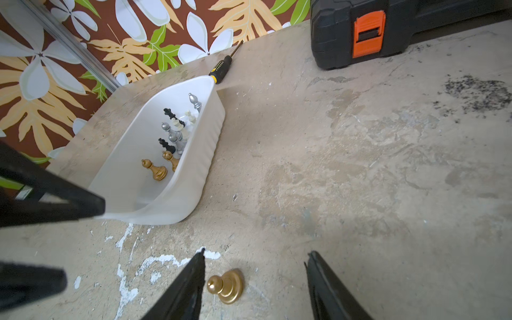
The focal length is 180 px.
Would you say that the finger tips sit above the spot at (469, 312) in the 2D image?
yes

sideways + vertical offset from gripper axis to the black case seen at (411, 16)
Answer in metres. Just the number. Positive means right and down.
(0.196, -0.138)

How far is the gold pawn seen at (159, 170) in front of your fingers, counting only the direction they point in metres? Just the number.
0.200

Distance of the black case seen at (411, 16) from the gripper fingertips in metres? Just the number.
0.324

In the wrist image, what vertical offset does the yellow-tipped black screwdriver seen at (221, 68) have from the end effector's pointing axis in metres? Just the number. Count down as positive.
-0.078

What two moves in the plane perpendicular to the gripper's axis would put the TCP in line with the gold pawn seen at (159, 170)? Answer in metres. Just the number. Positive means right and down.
(-0.164, 0.063)

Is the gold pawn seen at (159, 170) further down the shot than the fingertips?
no

